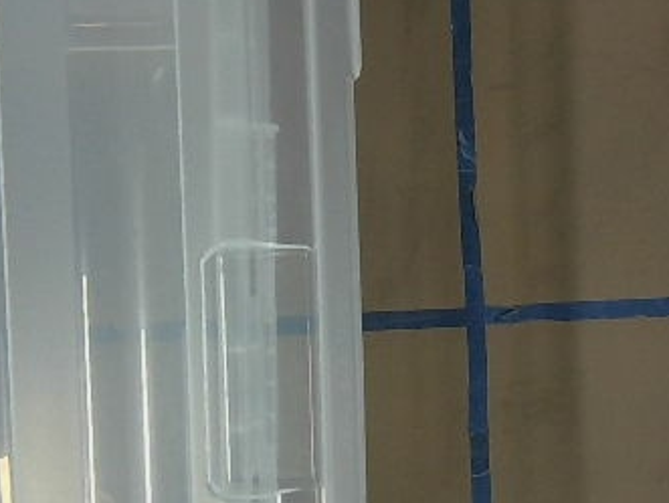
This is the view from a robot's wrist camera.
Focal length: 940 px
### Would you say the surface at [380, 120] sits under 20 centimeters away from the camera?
No

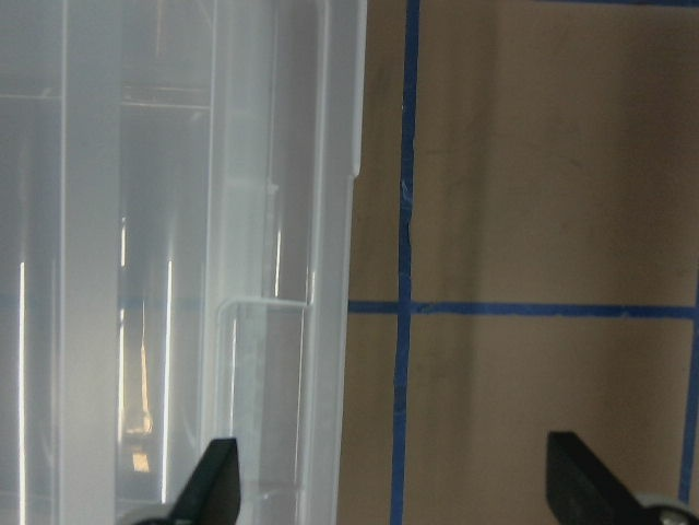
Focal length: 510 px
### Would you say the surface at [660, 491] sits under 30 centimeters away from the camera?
No

